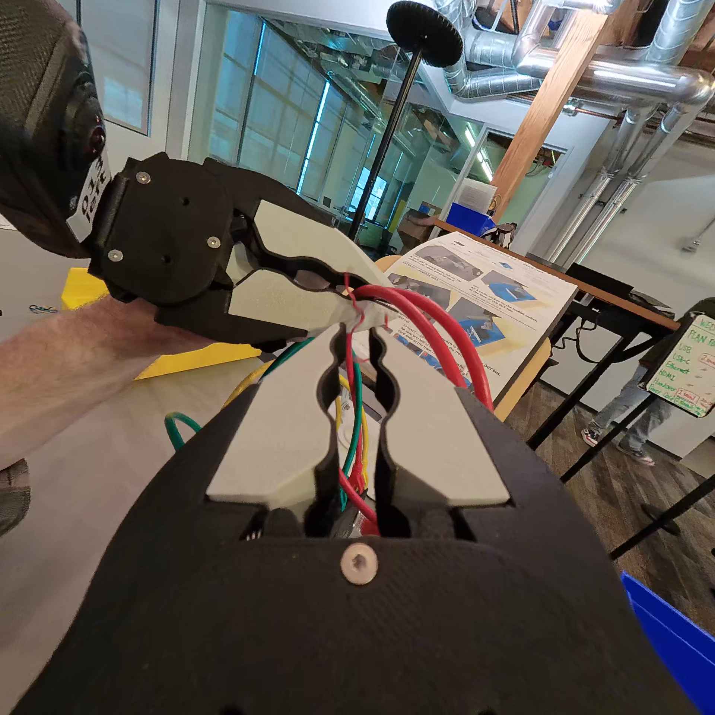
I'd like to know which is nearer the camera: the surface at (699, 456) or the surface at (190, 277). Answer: The surface at (190, 277).
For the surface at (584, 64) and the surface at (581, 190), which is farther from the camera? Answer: The surface at (581, 190).
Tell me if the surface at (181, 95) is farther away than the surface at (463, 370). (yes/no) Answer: Yes.
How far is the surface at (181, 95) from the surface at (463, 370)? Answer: 5.53 m.
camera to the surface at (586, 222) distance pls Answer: 3.57 m.
